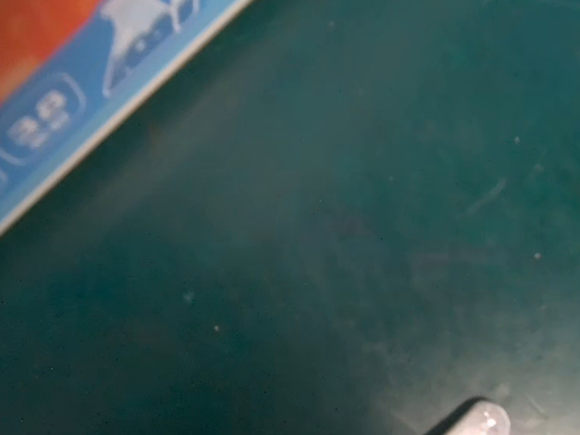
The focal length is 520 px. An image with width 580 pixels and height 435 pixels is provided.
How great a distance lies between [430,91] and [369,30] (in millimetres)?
16

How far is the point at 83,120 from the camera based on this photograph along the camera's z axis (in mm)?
87

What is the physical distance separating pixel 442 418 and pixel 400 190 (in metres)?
0.042

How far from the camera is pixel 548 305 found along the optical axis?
4.04 inches

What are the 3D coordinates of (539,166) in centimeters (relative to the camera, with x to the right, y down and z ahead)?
(4.9, -0.8, 10.6)

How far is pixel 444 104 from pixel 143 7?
0.186 feet

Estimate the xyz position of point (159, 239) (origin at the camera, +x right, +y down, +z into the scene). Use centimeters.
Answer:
(-2.4, 0.5, 9.6)

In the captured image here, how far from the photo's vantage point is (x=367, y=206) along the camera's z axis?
0.101m

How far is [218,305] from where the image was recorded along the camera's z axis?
0.313 ft

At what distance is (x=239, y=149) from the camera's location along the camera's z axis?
0.100 metres

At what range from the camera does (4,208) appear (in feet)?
0.282

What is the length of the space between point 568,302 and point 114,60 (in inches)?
3.62

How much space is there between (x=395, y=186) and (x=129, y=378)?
0.198 feet

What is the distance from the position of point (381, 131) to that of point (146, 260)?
0.049 metres

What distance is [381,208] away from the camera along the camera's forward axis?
10.2 cm

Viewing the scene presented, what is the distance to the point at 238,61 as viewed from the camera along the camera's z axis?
102mm

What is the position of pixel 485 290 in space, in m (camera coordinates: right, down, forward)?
(0.038, 0.014, 0.102)

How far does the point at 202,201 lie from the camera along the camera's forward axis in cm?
9.8
